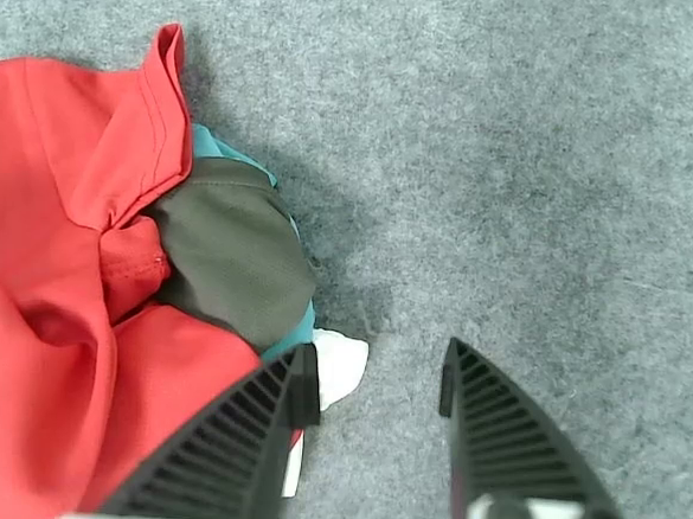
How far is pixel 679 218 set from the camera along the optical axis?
0.27m

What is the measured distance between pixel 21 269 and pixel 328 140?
149 mm

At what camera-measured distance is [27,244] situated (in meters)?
0.23

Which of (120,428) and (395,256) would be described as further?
(395,256)

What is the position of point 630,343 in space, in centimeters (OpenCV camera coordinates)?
(14.5, 4.3, 27.1)

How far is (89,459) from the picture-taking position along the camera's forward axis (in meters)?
0.15

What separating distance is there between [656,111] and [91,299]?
0.28 meters

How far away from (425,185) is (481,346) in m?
0.09

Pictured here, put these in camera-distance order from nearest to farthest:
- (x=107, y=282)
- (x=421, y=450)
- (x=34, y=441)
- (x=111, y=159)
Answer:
(x=34, y=441)
(x=107, y=282)
(x=111, y=159)
(x=421, y=450)

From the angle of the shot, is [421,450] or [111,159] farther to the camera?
[421,450]

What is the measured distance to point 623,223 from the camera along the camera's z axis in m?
0.27

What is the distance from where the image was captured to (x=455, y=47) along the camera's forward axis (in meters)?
0.28

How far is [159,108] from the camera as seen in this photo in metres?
0.25

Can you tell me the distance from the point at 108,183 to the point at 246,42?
0.344 ft

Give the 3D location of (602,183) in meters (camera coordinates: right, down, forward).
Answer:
(0.131, -0.039, 0.273)

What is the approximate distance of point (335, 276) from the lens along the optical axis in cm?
27.4

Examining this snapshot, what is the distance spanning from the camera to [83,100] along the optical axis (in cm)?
26.7
